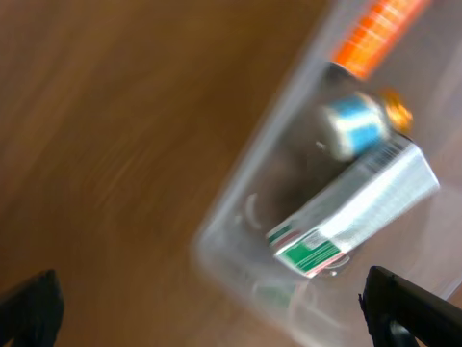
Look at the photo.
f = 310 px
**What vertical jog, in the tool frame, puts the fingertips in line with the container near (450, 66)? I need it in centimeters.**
Go 4.1 cm up.

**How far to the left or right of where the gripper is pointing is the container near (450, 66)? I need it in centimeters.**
From here, 18.3 cm to the right.

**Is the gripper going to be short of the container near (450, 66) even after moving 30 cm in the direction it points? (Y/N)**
N

